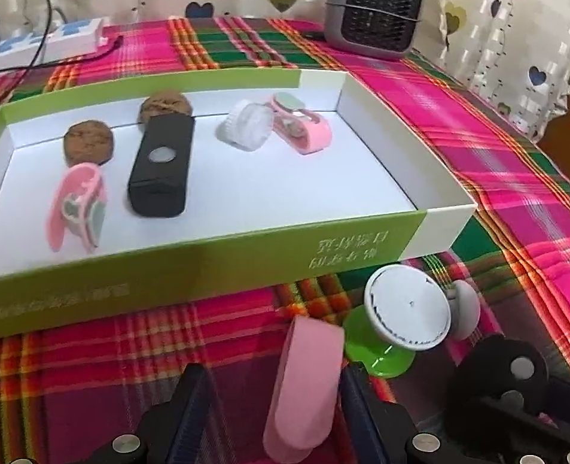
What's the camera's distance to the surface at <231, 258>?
Around 12.8 cm.

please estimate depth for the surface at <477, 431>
Around 10.7 cm.

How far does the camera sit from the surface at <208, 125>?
Around 23.0 cm.

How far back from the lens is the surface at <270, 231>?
Around 12.5 cm.

